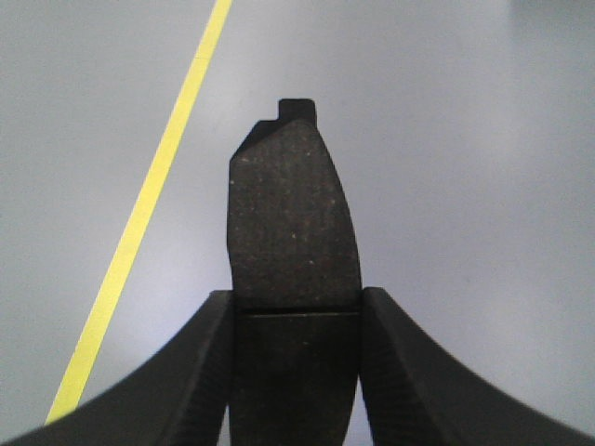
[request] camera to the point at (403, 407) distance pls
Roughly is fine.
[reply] The depth is 3 in.
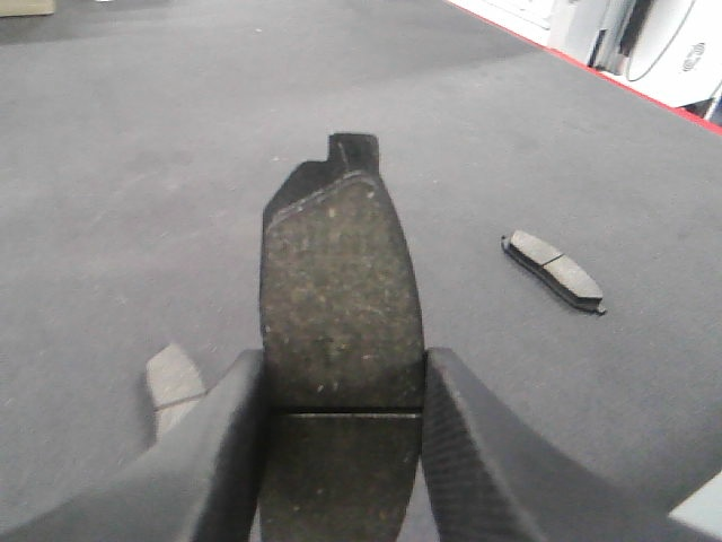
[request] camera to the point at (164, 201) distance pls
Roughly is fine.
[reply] The depth is 21 in.
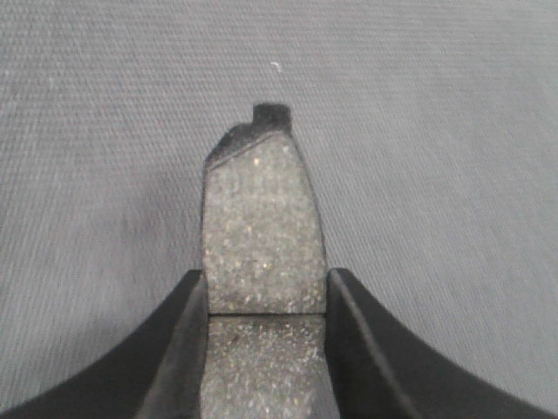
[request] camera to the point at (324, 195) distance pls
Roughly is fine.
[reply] The depth is 6 in.
